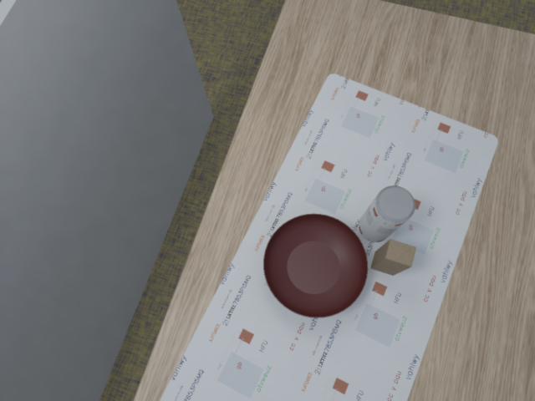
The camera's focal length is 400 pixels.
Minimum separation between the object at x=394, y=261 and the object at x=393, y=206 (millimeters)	14
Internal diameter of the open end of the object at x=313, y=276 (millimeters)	157
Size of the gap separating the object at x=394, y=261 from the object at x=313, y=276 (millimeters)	12
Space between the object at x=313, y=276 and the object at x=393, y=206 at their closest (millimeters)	16
